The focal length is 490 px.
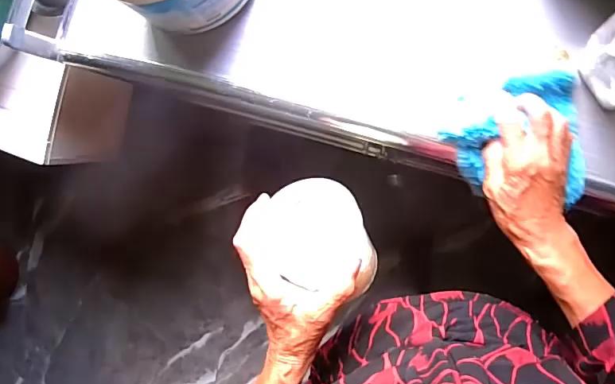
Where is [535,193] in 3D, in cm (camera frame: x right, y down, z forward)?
(18.8, 0.1, 37.6)

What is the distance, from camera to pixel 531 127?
386 mm

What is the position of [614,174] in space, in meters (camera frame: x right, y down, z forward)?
(0.304, -0.018, 0.418)

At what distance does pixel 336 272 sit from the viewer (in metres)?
0.373

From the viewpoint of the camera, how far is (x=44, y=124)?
627 millimetres

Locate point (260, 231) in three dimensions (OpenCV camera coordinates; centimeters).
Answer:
(-3.8, 3.1, 39.0)

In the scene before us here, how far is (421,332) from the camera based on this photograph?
433 mm

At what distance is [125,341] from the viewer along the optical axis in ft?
5.043

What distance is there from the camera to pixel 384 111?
0.468 metres

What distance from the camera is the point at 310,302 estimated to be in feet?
1.238

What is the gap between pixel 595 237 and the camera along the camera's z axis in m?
1.097

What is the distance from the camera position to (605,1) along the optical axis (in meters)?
0.401
